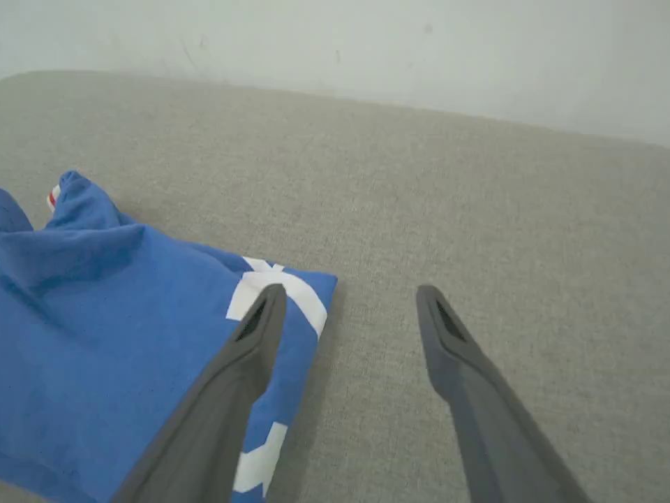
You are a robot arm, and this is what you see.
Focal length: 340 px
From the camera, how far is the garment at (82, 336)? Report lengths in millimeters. 208 mm
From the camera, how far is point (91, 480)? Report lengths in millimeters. 164 mm
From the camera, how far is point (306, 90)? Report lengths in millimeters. 572 mm
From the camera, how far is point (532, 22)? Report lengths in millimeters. 407 mm
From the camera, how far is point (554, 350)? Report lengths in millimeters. 196 mm
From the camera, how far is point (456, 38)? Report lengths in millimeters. 448 mm
